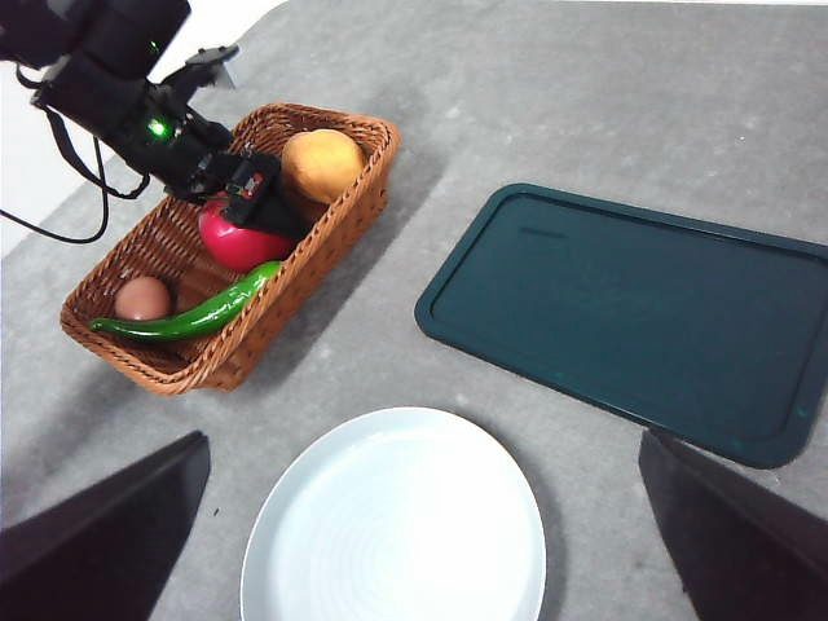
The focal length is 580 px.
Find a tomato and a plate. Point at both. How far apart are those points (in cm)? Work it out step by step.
Tomato: pixel (239, 249), depth ≈ 47.1 cm
Plate: pixel (404, 518), depth ≈ 36.1 cm
Gap in the image plane ≈ 22.4 cm
Depth gap = 47.1 − 36.1 = 11.0 cm
Total distance = √(gap in the image plane² + depth gap²) = √(22.4² + 11.0²) = 25.0 cm
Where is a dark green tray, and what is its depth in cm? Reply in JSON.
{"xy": [682, 324], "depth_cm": 38.0}
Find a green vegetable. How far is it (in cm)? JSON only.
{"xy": [202, 320], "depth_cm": 47.0}
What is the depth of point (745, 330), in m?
0.365
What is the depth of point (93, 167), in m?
0.738
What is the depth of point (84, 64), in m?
0.354
